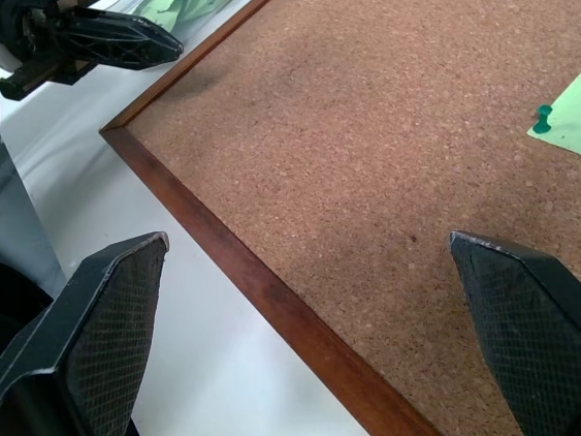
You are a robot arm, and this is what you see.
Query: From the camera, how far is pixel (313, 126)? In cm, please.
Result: 24.8 cm from the camera.
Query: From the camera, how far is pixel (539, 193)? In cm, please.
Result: 17.6 cm from the camera.
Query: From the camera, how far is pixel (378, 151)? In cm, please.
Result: 22.0 cm from the camera.
